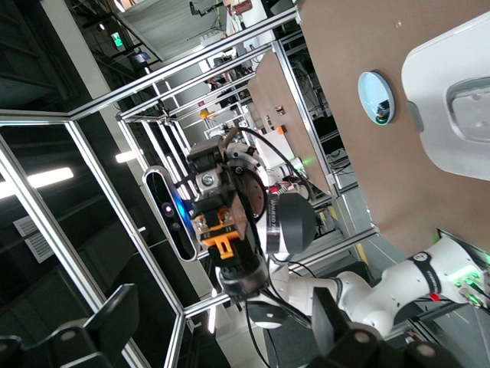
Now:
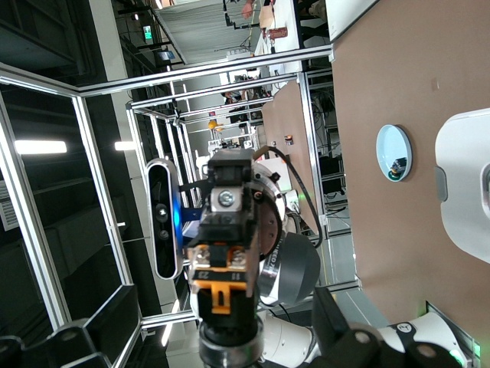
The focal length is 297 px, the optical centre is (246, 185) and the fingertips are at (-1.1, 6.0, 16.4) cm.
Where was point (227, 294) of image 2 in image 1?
[227, 243]
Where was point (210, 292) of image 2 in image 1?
[216, 246]
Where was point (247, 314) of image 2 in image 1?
[246, 252]
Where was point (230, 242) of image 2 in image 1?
[218, 207]
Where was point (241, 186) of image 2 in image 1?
[217, 167]
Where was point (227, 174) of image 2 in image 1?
[203, 162]
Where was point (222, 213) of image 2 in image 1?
[208, 191]
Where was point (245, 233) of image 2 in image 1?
[227, 198]
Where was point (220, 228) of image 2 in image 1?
[207, 200]
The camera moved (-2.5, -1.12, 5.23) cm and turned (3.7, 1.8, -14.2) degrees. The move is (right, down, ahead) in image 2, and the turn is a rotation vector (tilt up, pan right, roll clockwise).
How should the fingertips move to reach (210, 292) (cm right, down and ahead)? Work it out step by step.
In image 1: (216, 246)
Lens distortion: small
Corrected for the turn = (216, 246) rotated by (-3.7, -1.8, 14.2) degrees = (189, 256)
Disparity in y = 256 - 292 = -36 px
Pixels from centre = 256 - 185 = 71 px
Depth = (focal length × move down - pixels from centre × move ahead) / disparity = (297 × (-1.12) - 71 × 5.23) / (-36) = (-332.64 - 371.33) / (-36) = -703.97 / (-36) = 19.6 cm
Right of the camera = (x - centre x) × depth / focal length = (210 - 246) × 19.6 / 297 = -2.4 cm
Down from the camera = (y - centre y) × depth / focal length = (292 - 185) × 19.6 / 297 = 7.1 cm
Offset = (right, down, depth) - fingertips = (-2.4, 7.1, 19.6) - (-1.1, 6.0, 16.4) = (-1.3, 1.1, 3.2) cm
Is that point where the fingertips would close? no
